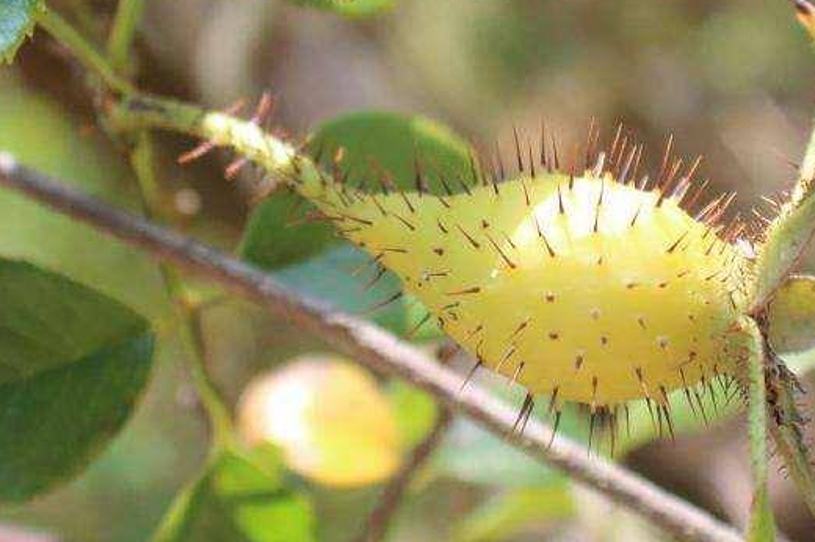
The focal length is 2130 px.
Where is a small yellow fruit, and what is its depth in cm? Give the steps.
Position in the image: (325, 422)
Opposite edges: (248, 387), (402, 458)
Size in the image = √((402 - 248)² + (458 - 387)²) = 170 px
Physical size ≈ 1.4 cm
Depth = focal length × physical size / size in the image = 2130 × 1.4 / 170 = 17.5 cm
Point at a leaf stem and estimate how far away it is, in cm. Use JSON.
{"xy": [155, 199], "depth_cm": 14.5}
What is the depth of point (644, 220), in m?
0.122
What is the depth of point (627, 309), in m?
0.119
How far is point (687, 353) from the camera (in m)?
0.120
